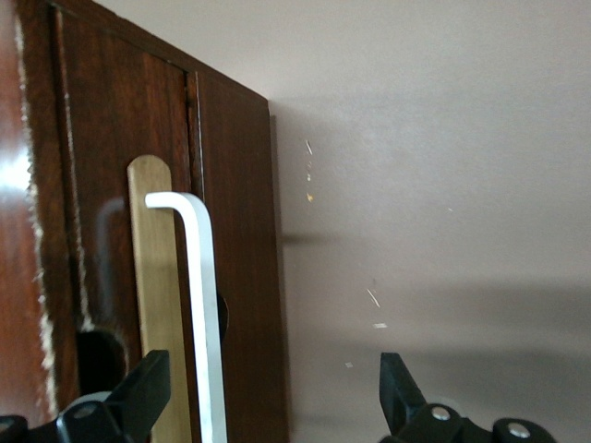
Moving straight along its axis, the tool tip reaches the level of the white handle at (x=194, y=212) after 2 centimeters.
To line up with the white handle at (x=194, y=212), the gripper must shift left.
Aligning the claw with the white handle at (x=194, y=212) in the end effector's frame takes 4 centimeters to the left and 7 centimeters up.
